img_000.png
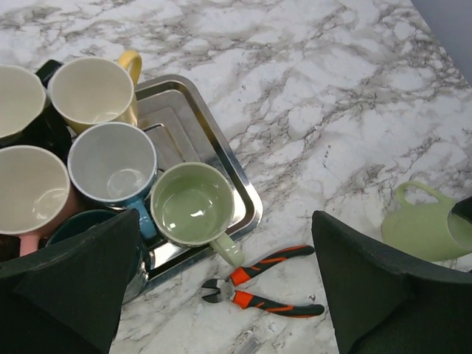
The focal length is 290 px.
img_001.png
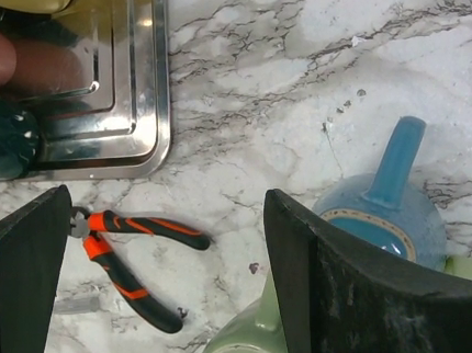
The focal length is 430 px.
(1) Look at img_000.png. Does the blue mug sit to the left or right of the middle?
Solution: left
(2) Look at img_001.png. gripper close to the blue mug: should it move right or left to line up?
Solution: right
